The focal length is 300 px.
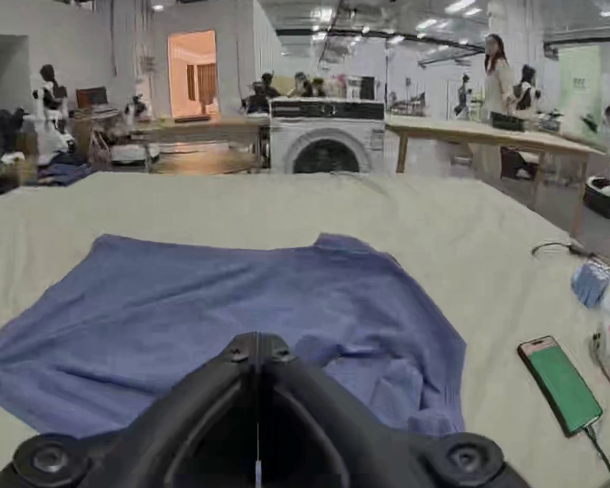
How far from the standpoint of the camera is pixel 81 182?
3.141 ft

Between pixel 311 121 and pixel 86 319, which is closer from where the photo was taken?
pixel 86 319

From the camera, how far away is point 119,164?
3.576 metres

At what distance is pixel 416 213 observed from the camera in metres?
0.772

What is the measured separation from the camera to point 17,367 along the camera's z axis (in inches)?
9.52

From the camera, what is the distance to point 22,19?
2.235 m

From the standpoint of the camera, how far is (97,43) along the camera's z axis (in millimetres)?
4060

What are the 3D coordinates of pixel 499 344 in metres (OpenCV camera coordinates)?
(0.281, 0.149, 0.366)

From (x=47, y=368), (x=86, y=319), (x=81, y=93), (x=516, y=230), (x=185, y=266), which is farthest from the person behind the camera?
(x=81, y=93)

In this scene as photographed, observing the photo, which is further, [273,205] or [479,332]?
[273,205]

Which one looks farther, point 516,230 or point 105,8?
point 105,8

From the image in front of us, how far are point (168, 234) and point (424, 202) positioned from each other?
0.707 metres

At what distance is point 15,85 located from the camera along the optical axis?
2795mm

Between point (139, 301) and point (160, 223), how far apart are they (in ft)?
1.069

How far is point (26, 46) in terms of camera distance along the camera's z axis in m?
2.543

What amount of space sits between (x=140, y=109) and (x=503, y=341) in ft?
14.057

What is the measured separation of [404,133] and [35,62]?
5.499 metres

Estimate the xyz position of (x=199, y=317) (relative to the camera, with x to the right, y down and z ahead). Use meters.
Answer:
(-0.141, 0.104, 0.390)

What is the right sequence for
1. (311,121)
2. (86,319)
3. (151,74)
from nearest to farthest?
1. (86,319)
2. (311,121)
3. (151,74)

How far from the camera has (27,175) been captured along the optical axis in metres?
2.160

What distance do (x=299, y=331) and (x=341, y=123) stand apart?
1261mm

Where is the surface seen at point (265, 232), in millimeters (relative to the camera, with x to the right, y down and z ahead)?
(-87, -26, 660)

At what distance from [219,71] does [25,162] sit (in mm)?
4577
